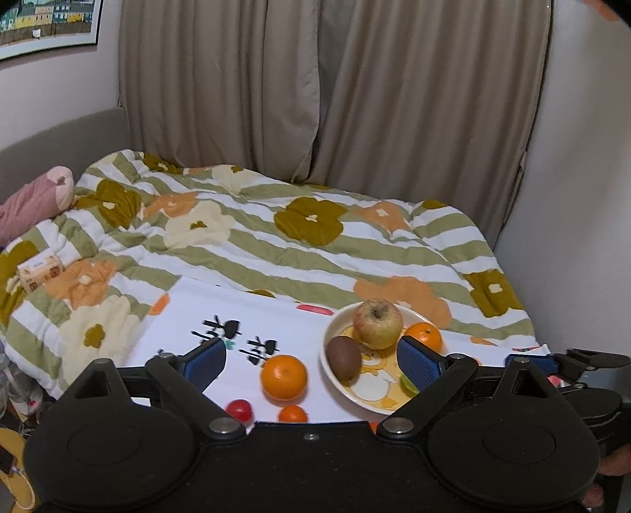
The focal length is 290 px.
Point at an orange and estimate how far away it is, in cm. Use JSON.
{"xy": [283, 373], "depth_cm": 33.2}
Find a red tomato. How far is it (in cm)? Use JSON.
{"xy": [239, 408], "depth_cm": 30.4}
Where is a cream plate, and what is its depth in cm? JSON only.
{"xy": [375, 389], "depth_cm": 36.8}
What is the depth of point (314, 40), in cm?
90.6
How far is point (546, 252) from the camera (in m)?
0.92
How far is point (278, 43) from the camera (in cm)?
94.8
